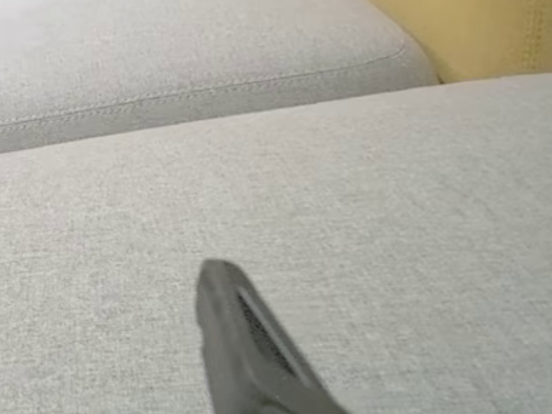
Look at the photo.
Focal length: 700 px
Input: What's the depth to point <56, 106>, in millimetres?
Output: 613 mm.
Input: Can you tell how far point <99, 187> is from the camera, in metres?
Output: 0.368 m.
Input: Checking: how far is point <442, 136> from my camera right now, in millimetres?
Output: 419 mm.
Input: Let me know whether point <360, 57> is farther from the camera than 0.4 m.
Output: Yes.
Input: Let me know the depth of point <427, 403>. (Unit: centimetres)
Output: 24.1 cm.
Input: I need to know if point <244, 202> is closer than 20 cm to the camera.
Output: No.
